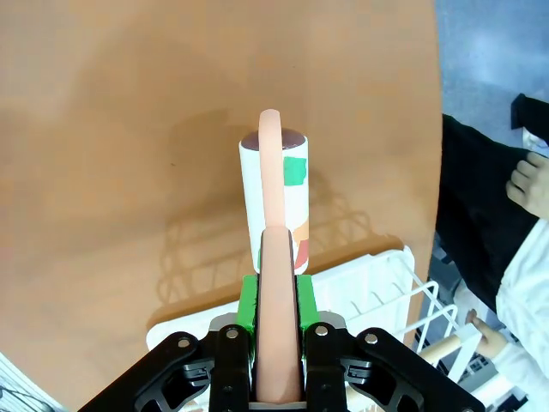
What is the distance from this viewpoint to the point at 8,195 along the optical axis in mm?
193

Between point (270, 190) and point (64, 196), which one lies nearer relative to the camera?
point (270, 190)

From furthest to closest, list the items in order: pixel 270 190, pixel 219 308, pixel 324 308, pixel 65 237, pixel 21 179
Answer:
pixel 324 308
pixel 219 308
pixel 65 237
pixel 21 179
pixel 270 190

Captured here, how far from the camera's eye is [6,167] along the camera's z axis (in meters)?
0.184

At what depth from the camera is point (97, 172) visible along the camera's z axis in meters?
0.213

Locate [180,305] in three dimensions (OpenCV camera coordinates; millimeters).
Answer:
(-93, 95, 294)

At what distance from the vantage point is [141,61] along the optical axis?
18.7 cm

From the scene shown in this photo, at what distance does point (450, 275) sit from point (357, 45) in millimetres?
1329

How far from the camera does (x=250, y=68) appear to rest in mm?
210

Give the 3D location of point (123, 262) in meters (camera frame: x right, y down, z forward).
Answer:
(-0.134, 0.046, 0.254)

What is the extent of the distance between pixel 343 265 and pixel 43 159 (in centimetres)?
29.5

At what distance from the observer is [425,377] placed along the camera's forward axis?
0.077 m

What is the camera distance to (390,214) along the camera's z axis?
0.309 meters

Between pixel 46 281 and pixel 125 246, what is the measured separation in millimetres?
99

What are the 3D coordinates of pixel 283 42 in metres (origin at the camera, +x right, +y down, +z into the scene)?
(0.007, -0.124, 0.207)

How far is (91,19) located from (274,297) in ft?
0.698

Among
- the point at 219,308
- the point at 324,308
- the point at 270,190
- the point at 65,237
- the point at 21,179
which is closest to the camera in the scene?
the point at 270,190

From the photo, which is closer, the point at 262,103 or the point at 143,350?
the point at 262,103

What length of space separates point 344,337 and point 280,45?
0.649ft

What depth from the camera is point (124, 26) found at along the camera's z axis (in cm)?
17.1

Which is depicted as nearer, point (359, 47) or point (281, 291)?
point (281, 291)

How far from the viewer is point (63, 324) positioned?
26.7 cm

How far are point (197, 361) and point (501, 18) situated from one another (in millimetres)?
1906
